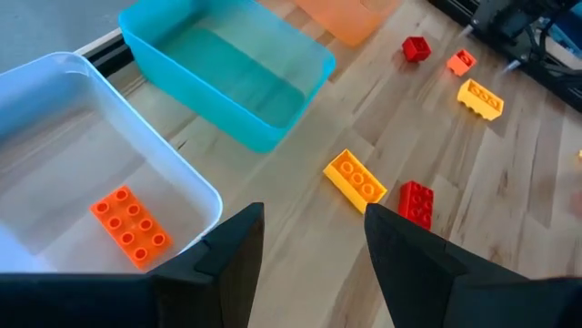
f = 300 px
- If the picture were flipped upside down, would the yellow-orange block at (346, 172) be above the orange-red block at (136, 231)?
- no
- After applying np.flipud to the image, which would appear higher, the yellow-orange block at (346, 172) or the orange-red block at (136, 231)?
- the orange-red block
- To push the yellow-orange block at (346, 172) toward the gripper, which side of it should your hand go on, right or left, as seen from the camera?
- right
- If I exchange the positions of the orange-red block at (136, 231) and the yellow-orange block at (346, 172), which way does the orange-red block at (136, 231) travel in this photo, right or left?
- right
